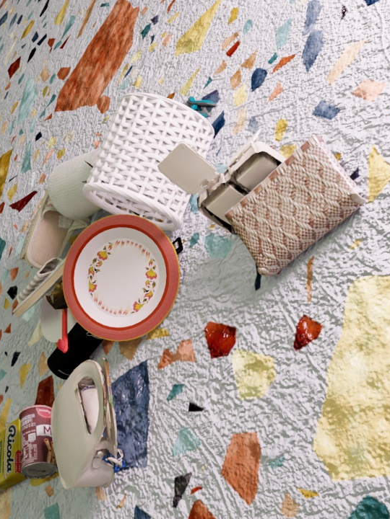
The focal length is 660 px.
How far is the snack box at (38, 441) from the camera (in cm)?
127.1
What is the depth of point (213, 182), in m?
0.979
